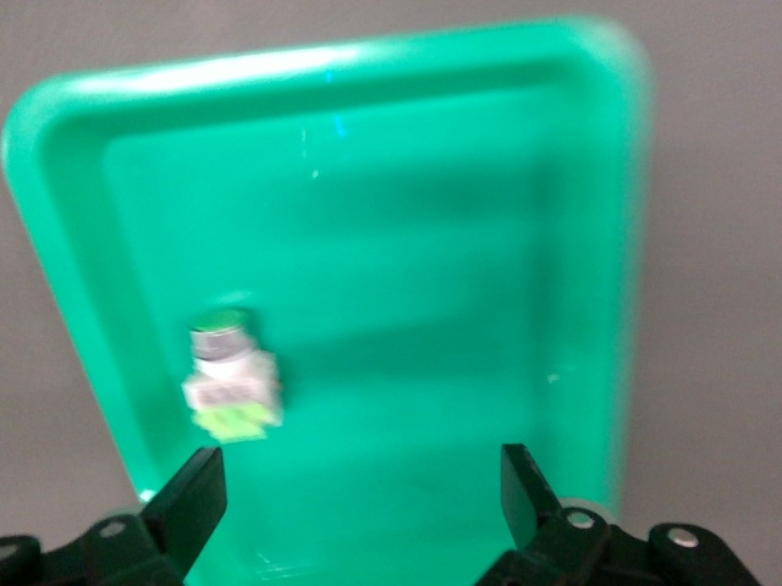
1. where's the green tray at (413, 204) from the tool tip, lateral vertical and depth
In meters, please.
Right by 0.020 m, up by 0.102 m, forward by 0.080 m.
